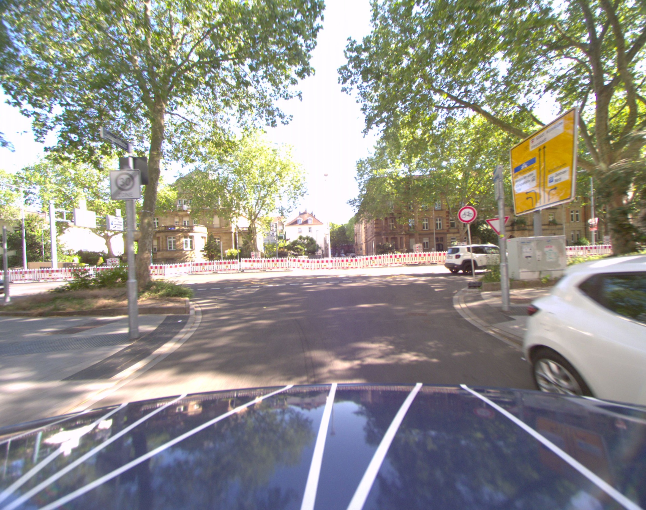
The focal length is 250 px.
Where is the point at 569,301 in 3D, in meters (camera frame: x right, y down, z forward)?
(2.20, 0.41, 2.11)

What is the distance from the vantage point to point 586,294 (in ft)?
6.47

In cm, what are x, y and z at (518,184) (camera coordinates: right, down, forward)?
(868, -311, 1064)

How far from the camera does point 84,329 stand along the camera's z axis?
6.69 m

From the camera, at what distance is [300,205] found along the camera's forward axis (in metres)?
38.1

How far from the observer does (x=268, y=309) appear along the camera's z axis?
8.05m

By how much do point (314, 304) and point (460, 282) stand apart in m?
7.51

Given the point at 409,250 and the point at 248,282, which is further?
the point at 409,250

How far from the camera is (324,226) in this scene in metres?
80.1

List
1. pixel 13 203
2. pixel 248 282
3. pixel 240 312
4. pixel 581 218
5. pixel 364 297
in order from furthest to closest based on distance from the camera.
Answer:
pixel 581 218, pixel 13 203, pixel 248 282, pixel 364 297, pixel 240 312

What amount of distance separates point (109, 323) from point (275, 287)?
22.4ft

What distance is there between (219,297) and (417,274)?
38.3 ft

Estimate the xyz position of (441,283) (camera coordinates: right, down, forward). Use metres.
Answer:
(5.73, 1.35, 11.67)

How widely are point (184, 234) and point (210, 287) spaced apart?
106 ft

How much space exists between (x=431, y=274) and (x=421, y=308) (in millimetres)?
9591

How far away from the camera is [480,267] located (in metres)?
13.3

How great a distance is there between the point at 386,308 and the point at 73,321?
29.3ft

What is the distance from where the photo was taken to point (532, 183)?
9.87 m

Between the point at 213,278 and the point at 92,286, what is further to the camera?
the point at 213,278

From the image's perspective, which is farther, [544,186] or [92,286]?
[92,286]

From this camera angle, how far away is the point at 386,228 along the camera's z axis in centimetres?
4471

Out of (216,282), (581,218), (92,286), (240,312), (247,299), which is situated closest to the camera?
(240,312)

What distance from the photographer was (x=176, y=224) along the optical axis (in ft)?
155
